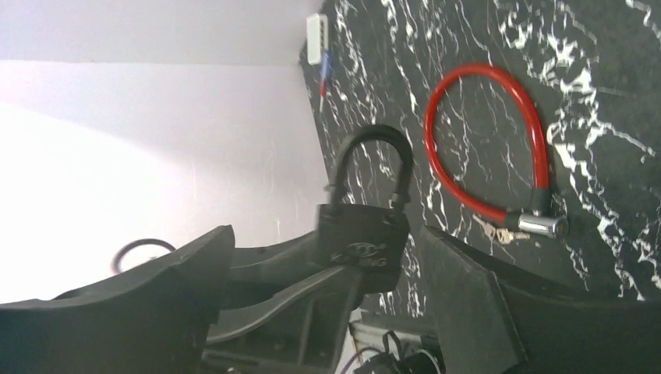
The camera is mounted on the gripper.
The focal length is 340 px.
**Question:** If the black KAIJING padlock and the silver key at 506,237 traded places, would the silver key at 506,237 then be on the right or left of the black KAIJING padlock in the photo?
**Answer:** left

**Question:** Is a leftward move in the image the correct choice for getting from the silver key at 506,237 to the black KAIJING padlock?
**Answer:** yes

